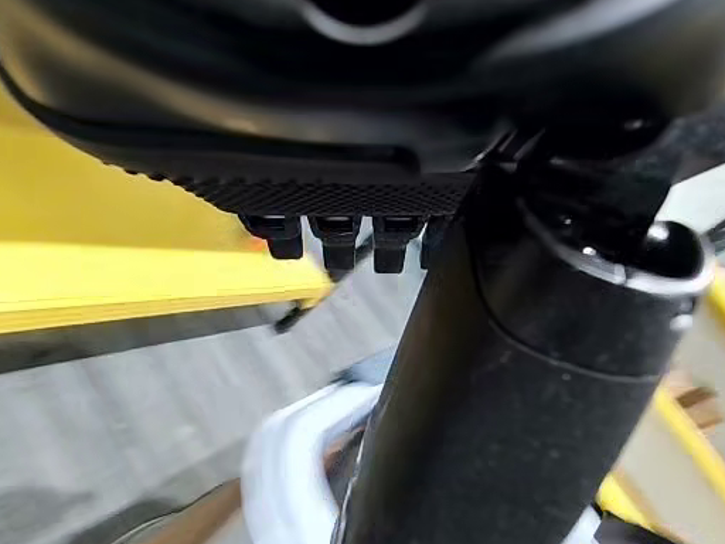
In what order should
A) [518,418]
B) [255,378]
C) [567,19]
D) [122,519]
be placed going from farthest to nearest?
[255,378] → [122,519] → [518,418] → [567,19]

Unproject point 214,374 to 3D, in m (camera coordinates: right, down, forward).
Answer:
(-0.264, 0.185, 0.758)

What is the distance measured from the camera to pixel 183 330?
2.538 feet

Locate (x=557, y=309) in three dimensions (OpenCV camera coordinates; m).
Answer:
(0.027, 0.005, 0.060)

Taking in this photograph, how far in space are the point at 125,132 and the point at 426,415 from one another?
6.4 cm

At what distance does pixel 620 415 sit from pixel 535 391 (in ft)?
0.05

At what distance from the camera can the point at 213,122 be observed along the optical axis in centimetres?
5.8

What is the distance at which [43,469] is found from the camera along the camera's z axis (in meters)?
0.50

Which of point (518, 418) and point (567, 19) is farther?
point (518, 418)

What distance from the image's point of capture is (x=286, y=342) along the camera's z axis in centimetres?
95.1

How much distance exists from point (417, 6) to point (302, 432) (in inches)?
8.77

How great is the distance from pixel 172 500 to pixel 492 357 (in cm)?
65.0

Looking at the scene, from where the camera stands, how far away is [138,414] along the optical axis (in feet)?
2.02

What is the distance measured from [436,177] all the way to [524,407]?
0.04 meters

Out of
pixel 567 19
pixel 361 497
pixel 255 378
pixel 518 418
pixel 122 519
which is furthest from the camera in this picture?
pixel 255 378

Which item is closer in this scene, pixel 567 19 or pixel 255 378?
pixel 567 19

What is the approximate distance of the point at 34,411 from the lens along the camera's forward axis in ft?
1.74

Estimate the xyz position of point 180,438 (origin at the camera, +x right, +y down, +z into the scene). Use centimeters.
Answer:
(-27.4, 25.2, 63.9)

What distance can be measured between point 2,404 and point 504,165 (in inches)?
25.93

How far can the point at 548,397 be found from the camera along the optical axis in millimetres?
65

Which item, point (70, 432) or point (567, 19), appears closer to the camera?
point (567, 19)

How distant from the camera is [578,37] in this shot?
0.155 ft

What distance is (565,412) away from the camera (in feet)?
0.21
